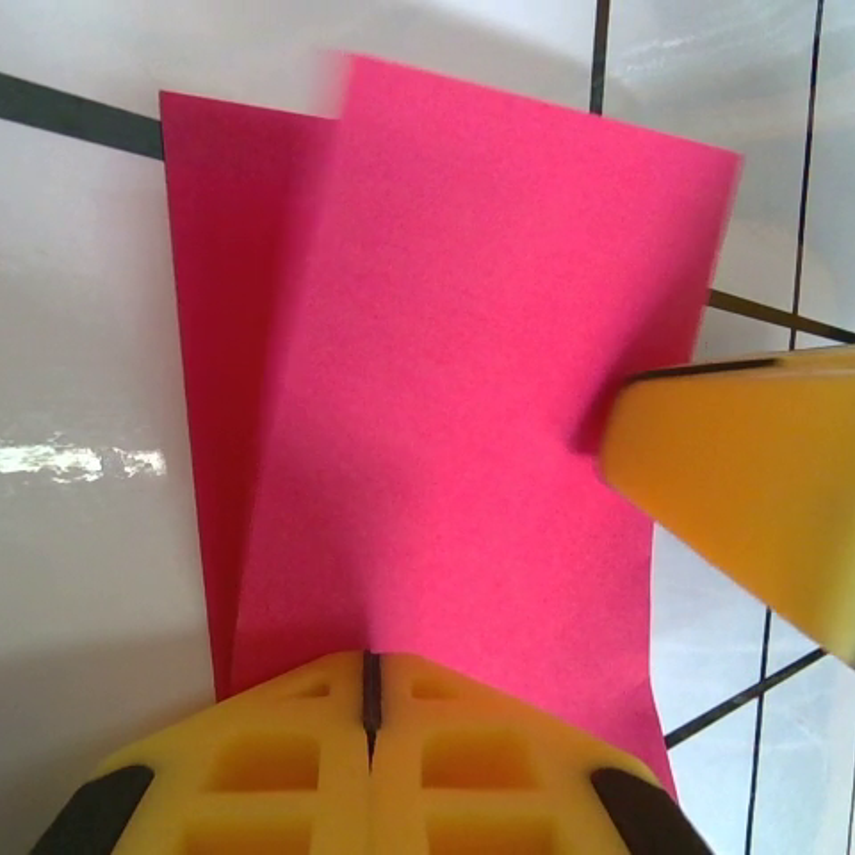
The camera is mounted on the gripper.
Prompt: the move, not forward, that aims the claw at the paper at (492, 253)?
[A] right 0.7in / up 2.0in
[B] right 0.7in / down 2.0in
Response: [A] right 0.7in / up 2.0in

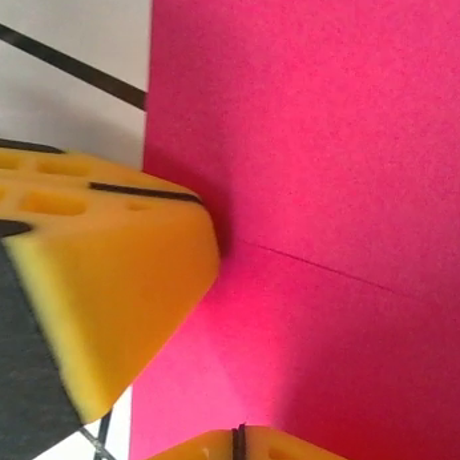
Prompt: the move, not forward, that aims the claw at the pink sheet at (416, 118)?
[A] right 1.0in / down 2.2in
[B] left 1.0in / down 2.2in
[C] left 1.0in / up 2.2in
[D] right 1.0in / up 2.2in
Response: [D] right 1.0in / up 2.2in

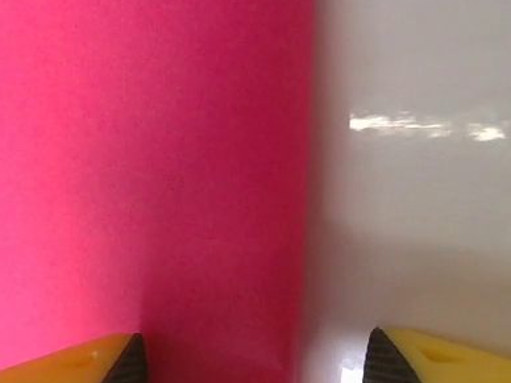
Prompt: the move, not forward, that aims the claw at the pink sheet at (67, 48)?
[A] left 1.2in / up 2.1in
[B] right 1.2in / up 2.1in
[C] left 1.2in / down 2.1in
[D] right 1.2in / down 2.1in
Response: [A] left 1.2in / up 2.1in

